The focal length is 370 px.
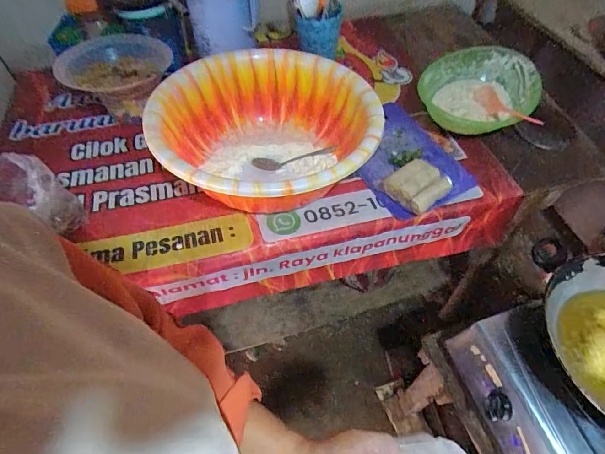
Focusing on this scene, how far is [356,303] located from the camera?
123.7cm

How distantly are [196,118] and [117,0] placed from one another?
0.403 meters

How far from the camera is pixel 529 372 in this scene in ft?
2.091

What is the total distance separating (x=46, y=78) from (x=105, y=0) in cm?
22.2

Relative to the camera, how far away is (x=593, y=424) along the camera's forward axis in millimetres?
578

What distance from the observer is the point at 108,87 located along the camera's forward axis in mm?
695

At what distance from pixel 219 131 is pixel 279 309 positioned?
0.648 m

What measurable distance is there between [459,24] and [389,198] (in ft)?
2.745

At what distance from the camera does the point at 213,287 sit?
0.653m

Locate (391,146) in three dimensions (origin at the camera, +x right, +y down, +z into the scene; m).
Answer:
(0.184, -0.166, 0.757)

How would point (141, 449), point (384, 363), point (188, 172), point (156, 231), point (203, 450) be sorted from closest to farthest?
point (141, 449) → point (203, 450) → point (188, 172) → point (156, 231) → point (384, 363)

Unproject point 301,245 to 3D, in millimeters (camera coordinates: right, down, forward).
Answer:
(-2, 31, 631)

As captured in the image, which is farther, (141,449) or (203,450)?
(203,450)

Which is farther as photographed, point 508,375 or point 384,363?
point 384,363

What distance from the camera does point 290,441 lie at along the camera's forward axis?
1.087 ft

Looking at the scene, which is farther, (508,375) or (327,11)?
(327,11)

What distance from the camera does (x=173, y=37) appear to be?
0.867 m

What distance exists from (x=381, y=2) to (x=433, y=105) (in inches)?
16.46

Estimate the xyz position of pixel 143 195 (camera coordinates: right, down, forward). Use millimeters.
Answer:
(-299, -60, 688)

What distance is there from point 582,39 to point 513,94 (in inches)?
11.05

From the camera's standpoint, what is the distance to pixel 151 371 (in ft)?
0.796

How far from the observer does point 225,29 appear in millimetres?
970

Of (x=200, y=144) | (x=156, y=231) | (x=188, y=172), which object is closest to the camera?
(x=188, y=172)
